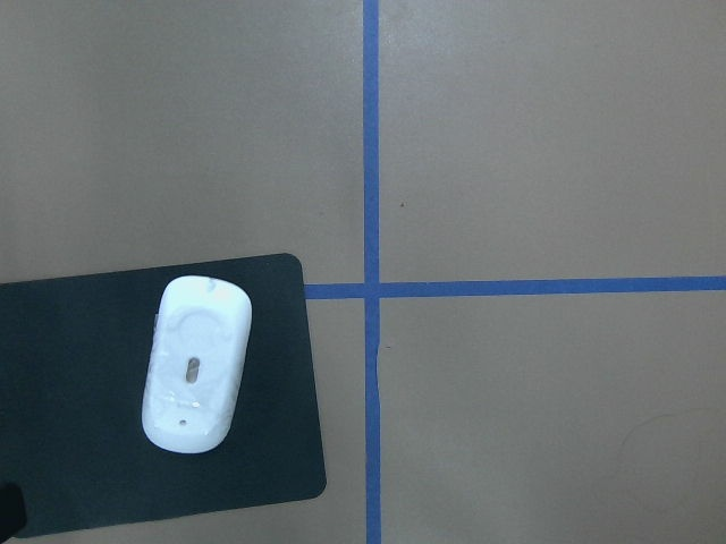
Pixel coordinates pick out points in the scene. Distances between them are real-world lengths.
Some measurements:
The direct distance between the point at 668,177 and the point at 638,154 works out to 2.7 cm.
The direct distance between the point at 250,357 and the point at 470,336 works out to 14.8 cm.
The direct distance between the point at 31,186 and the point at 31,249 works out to 4.0 cm.
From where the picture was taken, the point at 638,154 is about 36.2 cm away.
